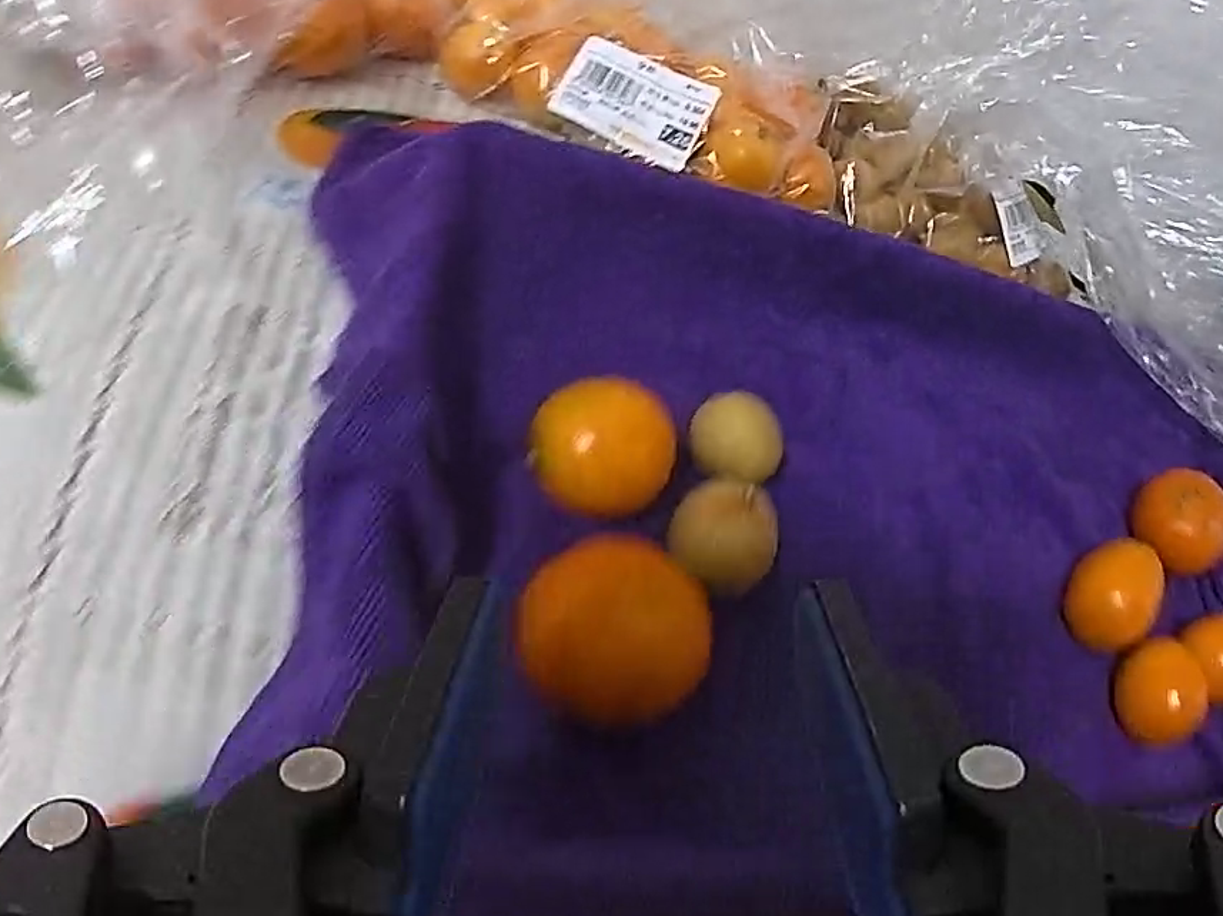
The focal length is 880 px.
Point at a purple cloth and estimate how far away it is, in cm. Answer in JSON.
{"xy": [968, 427], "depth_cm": 29.9}
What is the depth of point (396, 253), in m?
0.21
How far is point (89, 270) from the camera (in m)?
0.21
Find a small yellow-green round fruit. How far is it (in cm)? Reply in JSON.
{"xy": [731, 434], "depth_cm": 22.9}
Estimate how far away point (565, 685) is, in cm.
16.6
